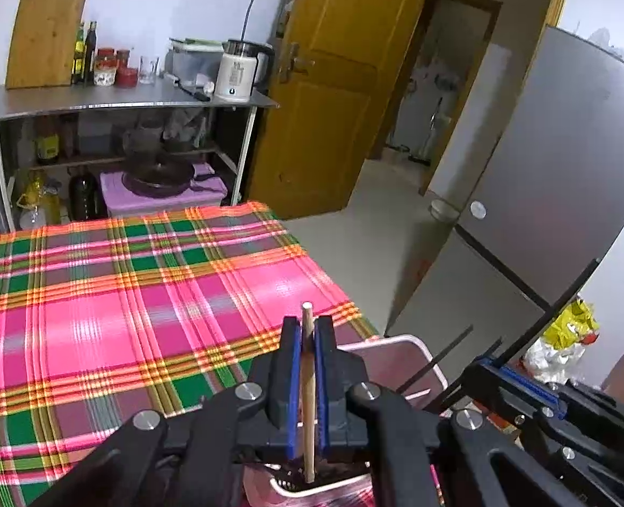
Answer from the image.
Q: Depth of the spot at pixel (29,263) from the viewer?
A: It's roughly 34.0cm from the lens.
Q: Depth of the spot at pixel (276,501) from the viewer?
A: It's roughly 20.7cm from the lens.
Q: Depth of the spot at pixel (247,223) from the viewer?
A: It's roughly 57.5cm from the lens.
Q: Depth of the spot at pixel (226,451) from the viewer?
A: It's roughly 6.0cm from the lens.
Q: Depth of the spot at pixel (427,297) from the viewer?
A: It's roughly 119.3cm from the lens.
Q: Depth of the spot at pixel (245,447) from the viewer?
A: It's roughly 6.8cm from the lens.
